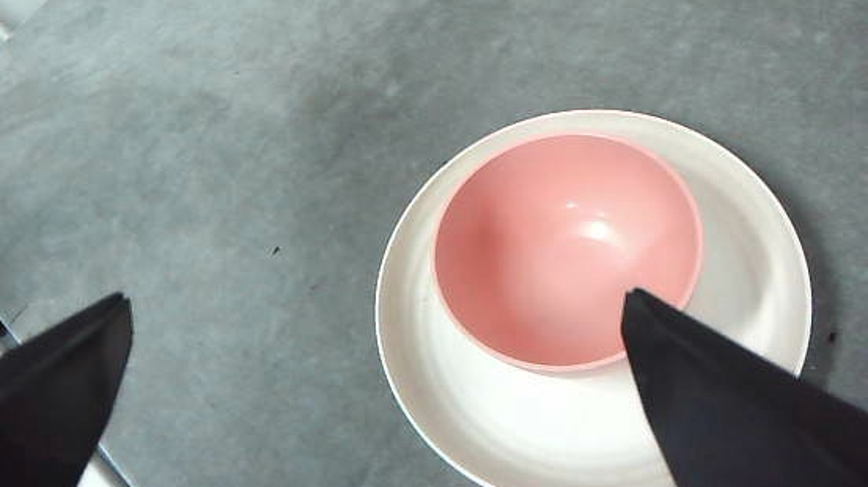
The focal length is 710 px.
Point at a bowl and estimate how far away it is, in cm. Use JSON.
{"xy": [570, 220], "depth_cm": 37.7}
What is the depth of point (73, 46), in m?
0.712
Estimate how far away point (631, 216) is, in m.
0.354
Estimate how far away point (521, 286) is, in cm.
36.8
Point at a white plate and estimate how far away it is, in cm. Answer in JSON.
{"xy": [559, 443], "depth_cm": 32.3}
